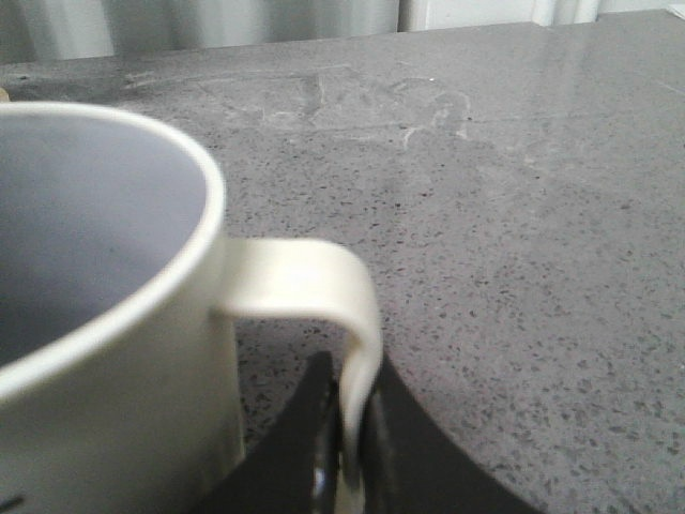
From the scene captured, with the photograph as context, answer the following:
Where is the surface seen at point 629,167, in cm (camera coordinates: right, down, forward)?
(15.8, -4.2, 28.9)

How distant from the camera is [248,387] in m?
0.169

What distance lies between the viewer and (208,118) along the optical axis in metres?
0.334

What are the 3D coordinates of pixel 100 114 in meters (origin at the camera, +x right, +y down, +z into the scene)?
(-0.046, -0.025, 0.102)

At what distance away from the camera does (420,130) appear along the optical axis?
32.5 cm

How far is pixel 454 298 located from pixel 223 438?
123mm

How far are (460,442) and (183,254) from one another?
0.377 feet

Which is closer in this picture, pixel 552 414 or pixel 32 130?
pixel 32 130

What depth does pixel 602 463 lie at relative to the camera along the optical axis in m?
0.149

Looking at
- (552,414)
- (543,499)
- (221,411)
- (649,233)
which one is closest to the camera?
(221,411)

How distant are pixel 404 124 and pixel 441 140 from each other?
0.098 feet

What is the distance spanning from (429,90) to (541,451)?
0.282 m

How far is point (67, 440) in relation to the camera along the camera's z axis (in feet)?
0.206

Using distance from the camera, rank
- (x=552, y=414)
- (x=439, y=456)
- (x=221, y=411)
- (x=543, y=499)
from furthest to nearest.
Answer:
(x=552, y=414), (x=543, y=499), (x=221, y=411), (x=439, y=456)

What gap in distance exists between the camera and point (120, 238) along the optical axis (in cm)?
11.4

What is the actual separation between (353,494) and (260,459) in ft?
0.111

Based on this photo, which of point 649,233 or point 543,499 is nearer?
point 543,499

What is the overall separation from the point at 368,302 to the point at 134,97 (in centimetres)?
32.7

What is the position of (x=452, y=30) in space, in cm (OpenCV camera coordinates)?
(10.6, -20.0, 49.7)

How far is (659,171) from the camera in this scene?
285mm

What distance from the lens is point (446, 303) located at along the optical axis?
0.658ft

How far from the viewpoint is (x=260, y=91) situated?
0.371m

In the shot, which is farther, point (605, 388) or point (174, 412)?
point (605, 388)
